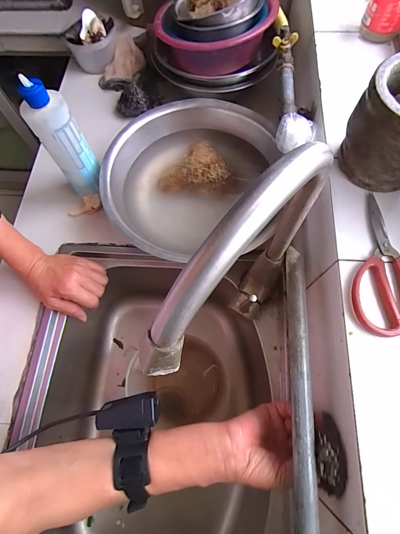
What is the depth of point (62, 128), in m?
0.44
